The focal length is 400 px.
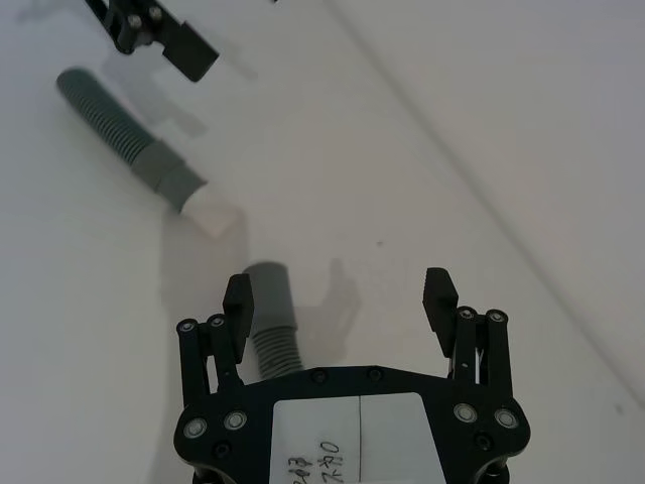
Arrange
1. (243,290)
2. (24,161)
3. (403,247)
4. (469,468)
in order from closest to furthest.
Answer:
(469,468)
(243,290)
(24,161)
(403,247)

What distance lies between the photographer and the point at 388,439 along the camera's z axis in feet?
0.314

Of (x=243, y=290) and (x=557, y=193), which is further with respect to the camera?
(x=557, y=193)

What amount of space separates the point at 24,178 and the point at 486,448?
0.845 feet

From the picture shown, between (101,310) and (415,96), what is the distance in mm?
326

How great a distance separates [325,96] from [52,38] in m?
0.218

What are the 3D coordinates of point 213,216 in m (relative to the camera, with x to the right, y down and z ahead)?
(-0.073, -0.017, 0.259)

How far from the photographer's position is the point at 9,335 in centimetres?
18.2

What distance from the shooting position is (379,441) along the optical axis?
95mm

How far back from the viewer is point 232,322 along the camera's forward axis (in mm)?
151

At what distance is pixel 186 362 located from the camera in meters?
0.134

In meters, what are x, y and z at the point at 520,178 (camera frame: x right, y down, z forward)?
(0.174, -0.056, 0.349)

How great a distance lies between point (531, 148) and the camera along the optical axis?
33.3cm

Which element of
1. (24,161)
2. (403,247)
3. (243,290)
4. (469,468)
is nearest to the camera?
(469,468)

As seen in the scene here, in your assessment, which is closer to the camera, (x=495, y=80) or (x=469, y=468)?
(x=469, y=468)

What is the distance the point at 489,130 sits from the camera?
1.151 feet

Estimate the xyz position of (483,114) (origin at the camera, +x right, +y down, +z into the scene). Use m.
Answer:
(0.140, -0.113, 0.348)

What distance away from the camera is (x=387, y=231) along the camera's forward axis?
321 mm

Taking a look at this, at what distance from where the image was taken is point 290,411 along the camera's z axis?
104 mm

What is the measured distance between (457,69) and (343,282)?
0.722 ft

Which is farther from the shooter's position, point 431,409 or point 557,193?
point 557,193

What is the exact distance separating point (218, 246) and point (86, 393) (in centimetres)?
10.5

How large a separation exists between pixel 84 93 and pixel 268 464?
0.245 m
